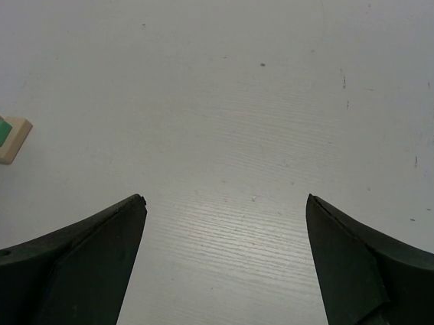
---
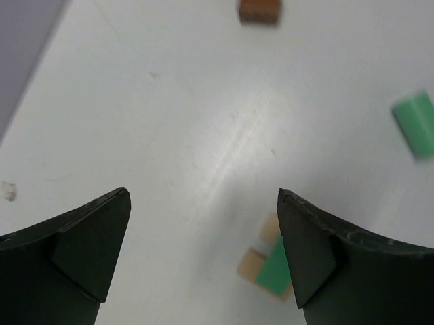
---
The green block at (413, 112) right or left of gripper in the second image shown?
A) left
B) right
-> B
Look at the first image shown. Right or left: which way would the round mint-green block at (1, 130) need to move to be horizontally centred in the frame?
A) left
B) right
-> B
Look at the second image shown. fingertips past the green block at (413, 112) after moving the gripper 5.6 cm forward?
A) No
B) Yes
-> A
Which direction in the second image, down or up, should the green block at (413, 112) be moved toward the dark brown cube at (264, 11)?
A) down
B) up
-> B
